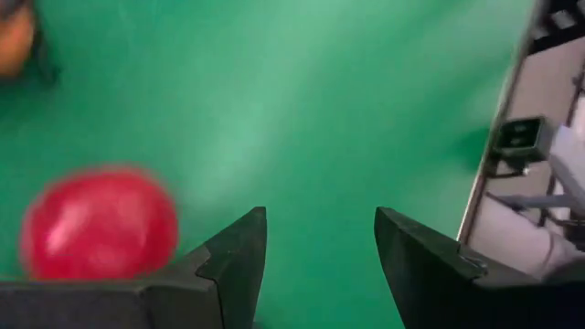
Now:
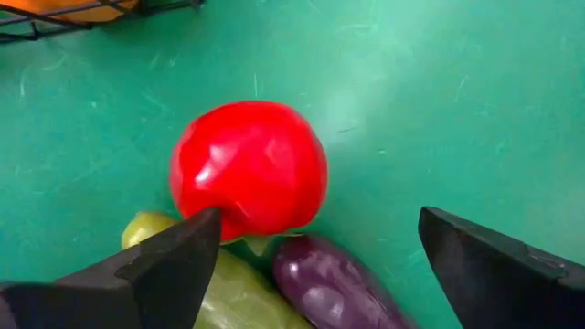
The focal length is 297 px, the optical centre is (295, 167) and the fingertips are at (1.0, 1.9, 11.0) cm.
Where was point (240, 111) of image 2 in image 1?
[93, 181]
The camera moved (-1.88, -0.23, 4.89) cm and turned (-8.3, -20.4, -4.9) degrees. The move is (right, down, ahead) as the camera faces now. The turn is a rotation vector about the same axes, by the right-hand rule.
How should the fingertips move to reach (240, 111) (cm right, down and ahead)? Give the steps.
Match in image 1: (93, 181)
Lens distortion: small, but the shift is too small to rely on once the turn is undone
Estimated depth ≈ 12.0 cm
Right of the camera = (x - centre x) · depth / focal length = (240 - 295) · 12.0 / 297 = -2.2 cm
Down from the camera = (y - centre y) · depth / focal length = (111 - 167) · 12.0 / 297 = -2.3 cm
Offset = (right, down, depth) - fingertips = (-2.2, -2.3, 12.0) - (1.0, 1.9, 11.0) = (-3.2, -4.2, 1.0) cm
Is that point where the fingertips would close? no
